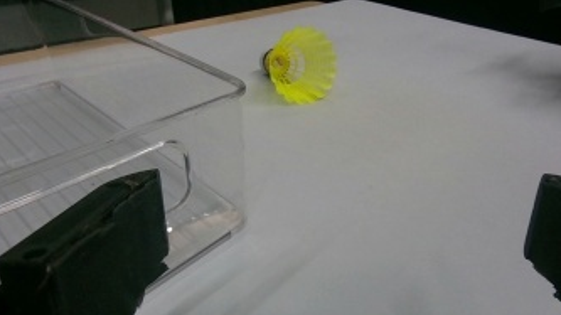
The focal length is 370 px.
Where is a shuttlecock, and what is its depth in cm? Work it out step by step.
Location: (300, 59)
Edges: (275, 89), (331, 42)
Size in the image = √((331 − 275)² + (89 − 42)²) = 73 px
Physical size ≈ 6.3 cm
Depth = focal length × physical size ÷ size in the image = 370 × 6.3 ÷ 73 = 31.9 cm
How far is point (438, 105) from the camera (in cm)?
34.3
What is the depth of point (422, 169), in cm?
25.6
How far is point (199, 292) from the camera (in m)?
0.164
